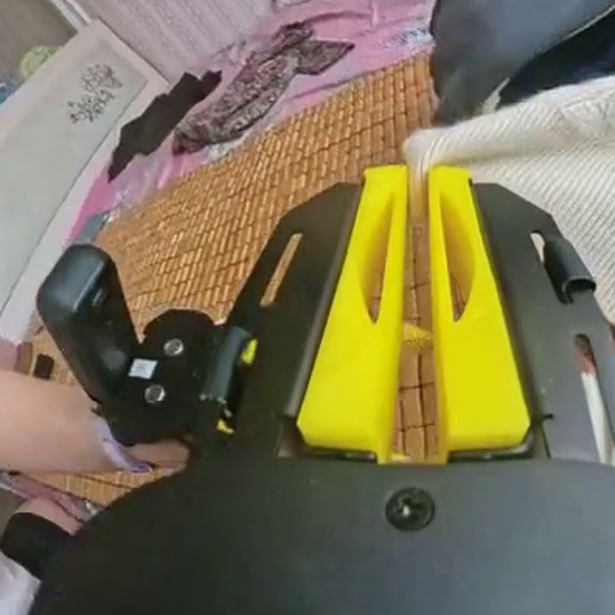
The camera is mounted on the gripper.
[request] Pick the farther one: the spot at (149, 159) or the spot at (252, 140).
Options: the spot at (252, 140) | the spot at (149, 159)
[reply] the spot at (149, 159)
[request] Between the spot at (93, 27) and the spot at (149, 159), how far is it?
Options: 101cm | 198cm
[reply] 101cm
[request] Which one is deeper in the image, the spot at (187, 36) or the spot at (27, 218)?
Options: the spot at (187, 36) | the spot at (27, 218)
[reply] the spot at (187, 36)
[request] Judging from the image, how far is the spot at (123, 42) from the spot at (27, 218)?
Options: 68cm | 111cm | 182cm
[reply] 111cm
[request] How far into the scene is the spot at (264, 62), counting from the camera?
Options: 86cm | 57cm | 129cm
[reply] 129cm
